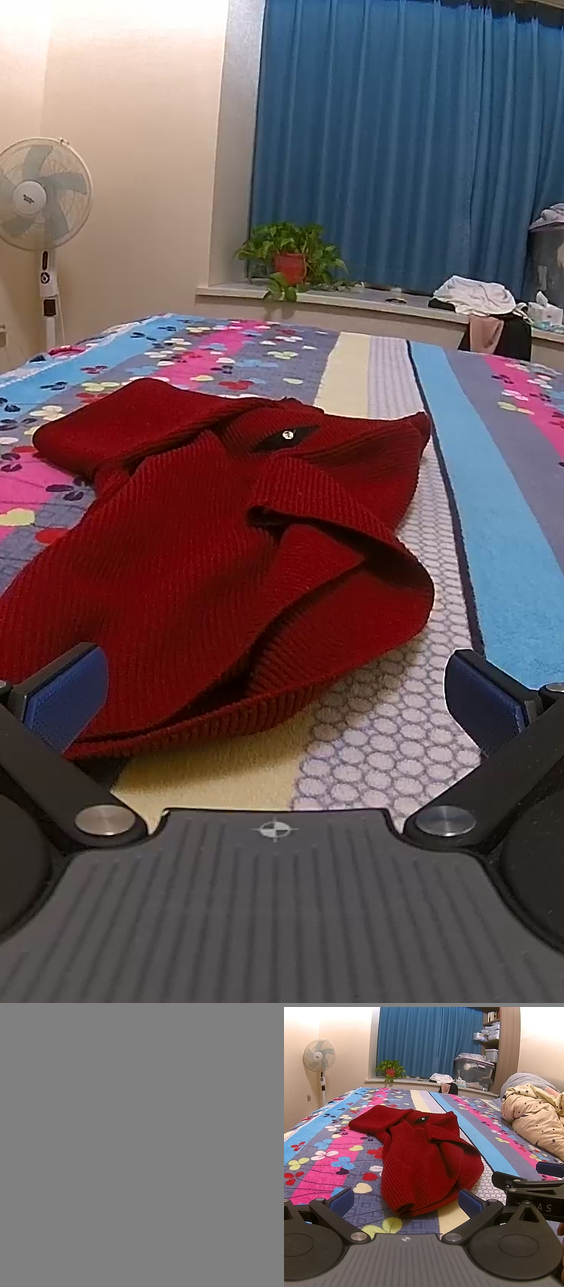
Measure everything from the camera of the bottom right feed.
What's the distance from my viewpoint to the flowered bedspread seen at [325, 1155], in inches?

16.4 inches

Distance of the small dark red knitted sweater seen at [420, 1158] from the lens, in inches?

16.7 inches

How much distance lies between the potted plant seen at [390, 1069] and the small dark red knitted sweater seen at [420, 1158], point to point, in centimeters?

209.8 centimeters

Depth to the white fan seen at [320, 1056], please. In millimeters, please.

1402 millimeters

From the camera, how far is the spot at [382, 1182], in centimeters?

31.4 centimeters

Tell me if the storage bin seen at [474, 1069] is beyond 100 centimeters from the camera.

yes

